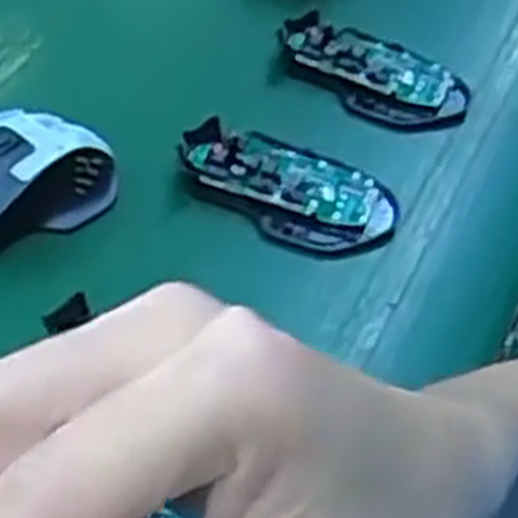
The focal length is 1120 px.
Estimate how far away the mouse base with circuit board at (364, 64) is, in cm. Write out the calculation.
Edges: (278, 39), (466, 117)
True size ≈ 11.8 cm
Size in pixels = √((466 - 278)² + (117 - 39)²) = 204 px
Distance from the camera = focal length × true size / size in pixels = 1120 × 11.8 / 204 = 64.8 cm
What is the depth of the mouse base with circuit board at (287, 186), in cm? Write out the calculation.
Edges: (177, 150), (394, 235)
True size ≈ 11.9 cm
Size in pixels = √((394 - 177)² + (235 - 150)²) = 233 px
Distance from the camera = focal length × true size / size in pixels = 1120 × 11.9 / 233 = 57.2 cm
